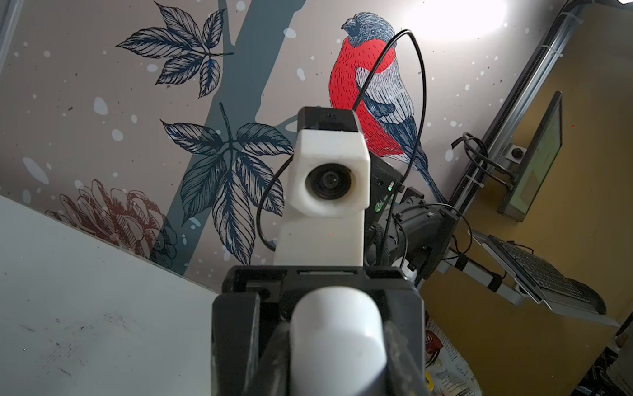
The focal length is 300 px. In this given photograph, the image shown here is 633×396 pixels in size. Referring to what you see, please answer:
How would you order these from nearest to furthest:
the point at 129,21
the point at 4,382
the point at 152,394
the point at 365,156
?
the point at 365,156
the point at 4,382
the point at 152,394
the point at 129,21

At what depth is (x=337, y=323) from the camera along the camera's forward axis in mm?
77

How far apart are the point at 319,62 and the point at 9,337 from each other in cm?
62.1

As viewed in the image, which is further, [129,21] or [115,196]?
[115,196]

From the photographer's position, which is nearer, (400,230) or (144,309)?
(400,230)

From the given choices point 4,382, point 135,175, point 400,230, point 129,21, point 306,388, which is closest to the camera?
point 306,388

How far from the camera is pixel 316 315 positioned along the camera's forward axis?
80 mm

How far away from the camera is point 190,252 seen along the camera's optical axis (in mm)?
755

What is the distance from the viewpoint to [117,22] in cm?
58.6

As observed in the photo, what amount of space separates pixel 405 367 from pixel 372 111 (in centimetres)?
61.6

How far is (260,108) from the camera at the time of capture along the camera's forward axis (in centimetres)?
63.5

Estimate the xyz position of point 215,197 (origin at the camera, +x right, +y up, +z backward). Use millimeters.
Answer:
(-226, 6, -706)

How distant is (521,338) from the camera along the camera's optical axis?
3.062 ft

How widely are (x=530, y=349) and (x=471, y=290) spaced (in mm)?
286

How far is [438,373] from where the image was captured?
2.531 ft

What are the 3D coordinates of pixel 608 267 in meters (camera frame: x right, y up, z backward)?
(0.766, -0.167, -0.778)

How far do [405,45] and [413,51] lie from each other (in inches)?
0.82

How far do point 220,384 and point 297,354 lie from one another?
5.8 cm

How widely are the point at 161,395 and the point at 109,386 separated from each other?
68mm

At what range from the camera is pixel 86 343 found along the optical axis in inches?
19.54

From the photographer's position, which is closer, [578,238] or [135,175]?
[135,175]

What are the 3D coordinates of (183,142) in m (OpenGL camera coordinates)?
(-0.282, 0.115, -0.660)

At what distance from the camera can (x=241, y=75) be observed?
0.612 m
